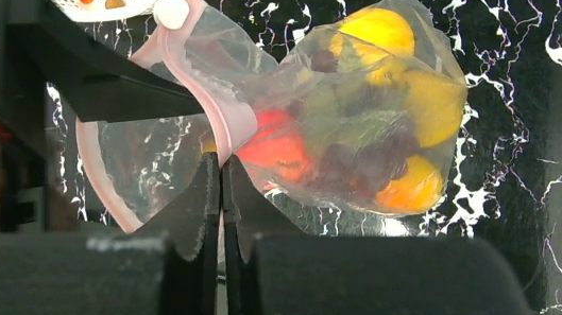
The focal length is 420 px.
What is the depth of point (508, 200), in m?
0.38
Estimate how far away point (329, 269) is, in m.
0.03
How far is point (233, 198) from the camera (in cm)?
10.3
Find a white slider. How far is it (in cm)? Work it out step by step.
Location: (171, 9)
Edge pixels: (155, 3), (185, 18)
Apparent size = sqrt((185 - 155)**2 + (18 - 3)**2) = 34 px
Physical size ~ 1.5 cm
Distance from the camera = focal length * physical size / apparent size = 420 * 1.5 / 34 = 18.5 cm
